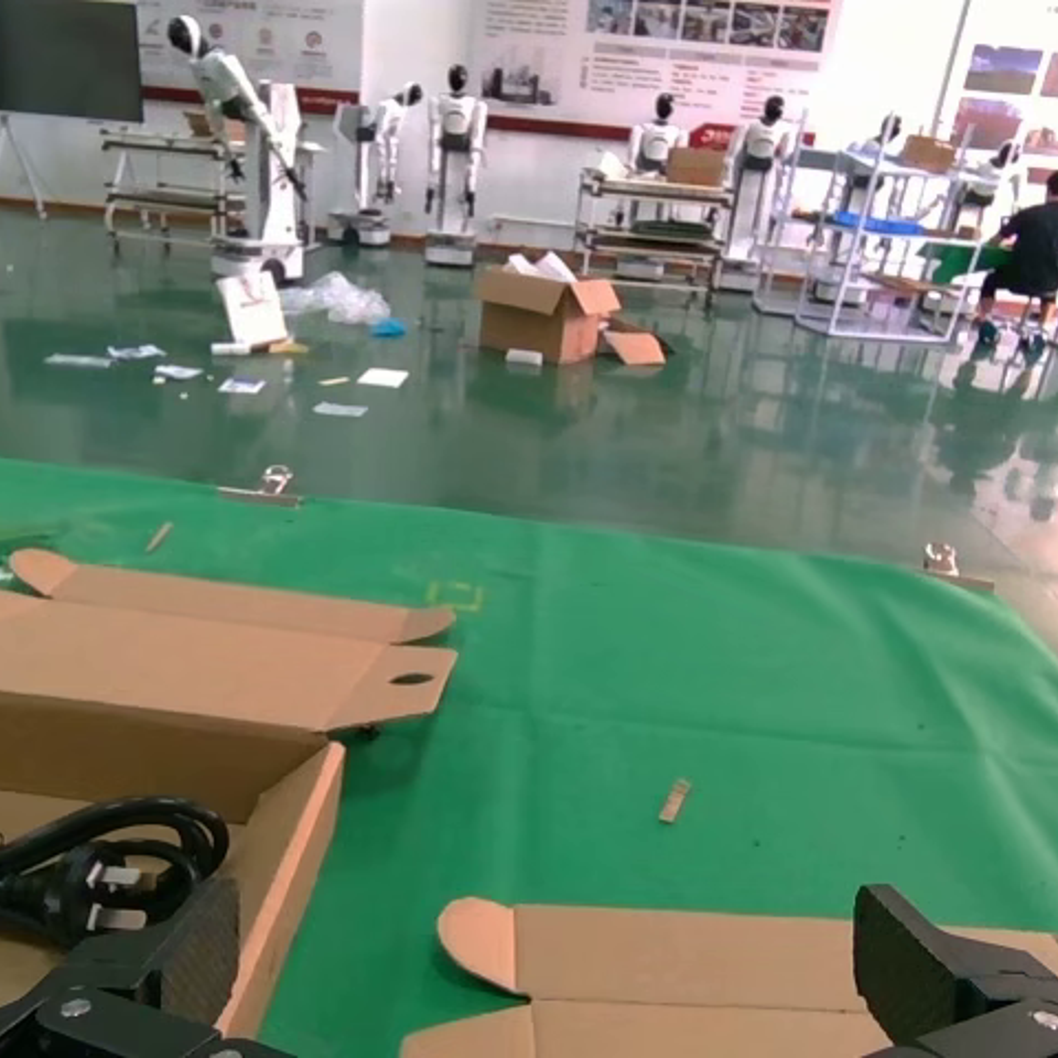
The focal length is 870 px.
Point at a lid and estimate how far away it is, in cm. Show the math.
Pixel: (58, 578)
Endpoints: (12, 570), (444, 631)
Size in the image = √((444 - 12)² + (631 - 570)²) = 436 px
True size ≈ 29.2 cm
Depth = focal length × true size / size in the image = 870 × 29.2 / 436 = 58.3 cm
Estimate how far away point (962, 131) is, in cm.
487.6
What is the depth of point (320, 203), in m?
5.797
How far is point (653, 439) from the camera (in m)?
3.452
